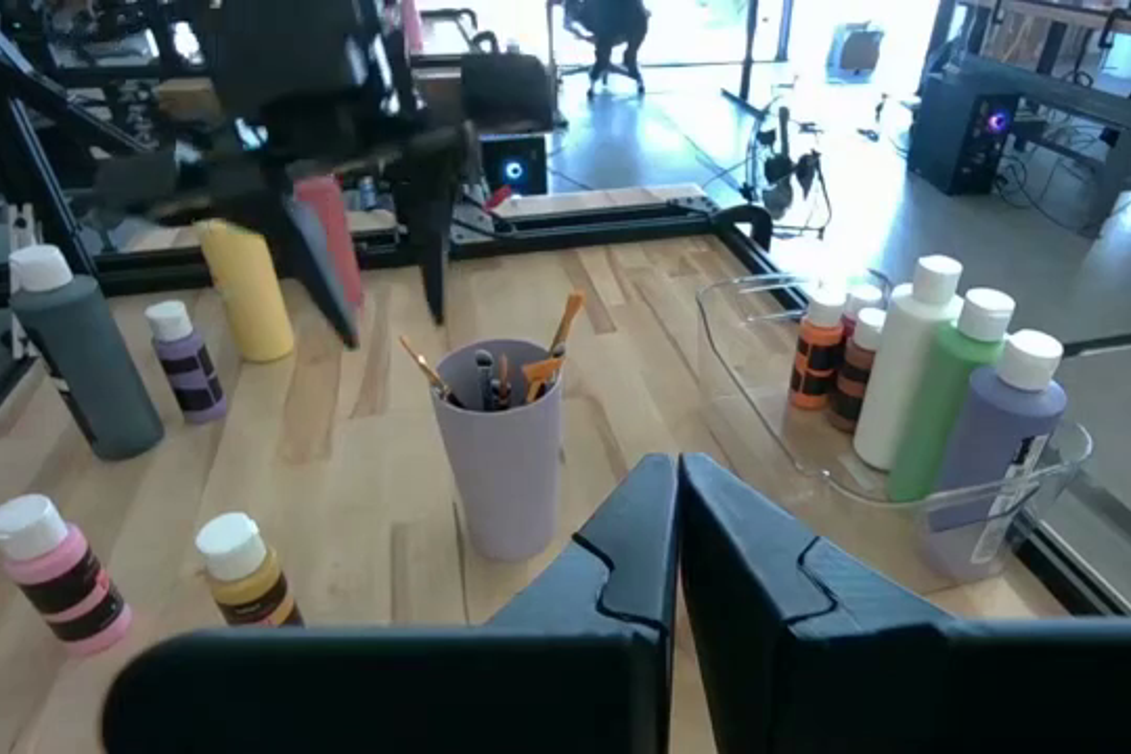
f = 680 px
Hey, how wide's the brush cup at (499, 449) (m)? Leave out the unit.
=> 0.065
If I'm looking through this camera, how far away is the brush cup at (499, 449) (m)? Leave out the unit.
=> 0.379
